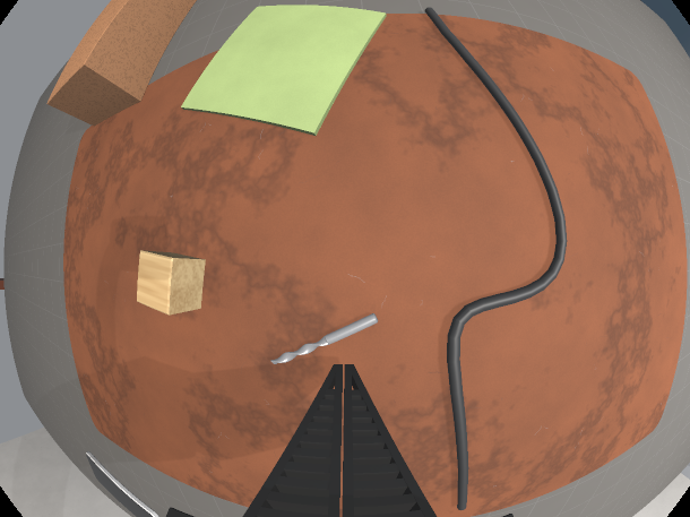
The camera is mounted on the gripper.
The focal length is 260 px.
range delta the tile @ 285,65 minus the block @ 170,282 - 0.8 inches
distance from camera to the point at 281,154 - 4.9 inches
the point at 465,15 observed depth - 4.4 inches
